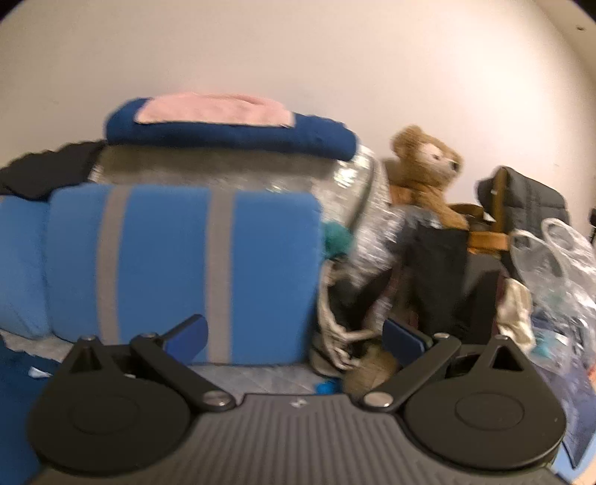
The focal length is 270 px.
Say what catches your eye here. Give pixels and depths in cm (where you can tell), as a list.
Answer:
- blue shirt (15, 369)
- folded dark blue cloth (231, 136): 48.6 cm
- brown teddy bear (428, 168): 67.0 cm
- pink cloth (212, 110): 49.3 cm
- clear plastic bag (559, 257)

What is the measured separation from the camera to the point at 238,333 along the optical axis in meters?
0.482

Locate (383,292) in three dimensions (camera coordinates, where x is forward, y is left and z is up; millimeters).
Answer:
(459, -148, -68)

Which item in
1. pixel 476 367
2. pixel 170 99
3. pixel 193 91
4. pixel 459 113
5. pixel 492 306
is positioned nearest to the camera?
pixel 476 367

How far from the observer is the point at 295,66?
67.9 centimetres

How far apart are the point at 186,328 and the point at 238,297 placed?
380 mm

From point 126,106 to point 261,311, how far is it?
51.6 cm

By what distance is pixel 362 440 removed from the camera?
0.142 ft

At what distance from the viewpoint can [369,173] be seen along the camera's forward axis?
2.071 feet

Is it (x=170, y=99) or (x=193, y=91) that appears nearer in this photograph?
(x=170, y=99)

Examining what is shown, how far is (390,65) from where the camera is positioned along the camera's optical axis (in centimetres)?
72.2

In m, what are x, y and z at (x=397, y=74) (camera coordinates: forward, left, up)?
(0.737, -0.332, 0.585)

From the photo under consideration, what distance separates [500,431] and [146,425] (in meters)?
0.073

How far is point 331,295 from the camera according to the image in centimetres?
52.2

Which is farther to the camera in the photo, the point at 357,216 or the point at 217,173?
the point at 357,216

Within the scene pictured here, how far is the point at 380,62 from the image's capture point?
28.10 inches

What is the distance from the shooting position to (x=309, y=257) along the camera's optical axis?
0.512 meters

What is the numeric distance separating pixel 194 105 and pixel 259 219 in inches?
11.36
